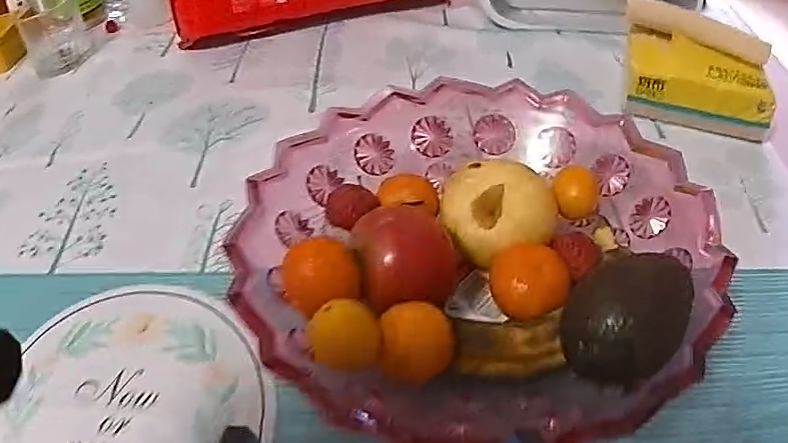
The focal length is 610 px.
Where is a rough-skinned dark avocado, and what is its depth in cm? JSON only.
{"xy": [625, 317], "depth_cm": 24.9}
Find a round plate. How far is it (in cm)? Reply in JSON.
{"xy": [131, 385], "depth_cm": 34.7}
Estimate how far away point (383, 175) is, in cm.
40.0
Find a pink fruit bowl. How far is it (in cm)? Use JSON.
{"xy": [430, 132], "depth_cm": 40.7}
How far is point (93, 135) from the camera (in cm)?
52.7
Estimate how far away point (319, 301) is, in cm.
29.8
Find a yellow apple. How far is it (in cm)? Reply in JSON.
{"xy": [497, 204], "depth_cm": 35.1}
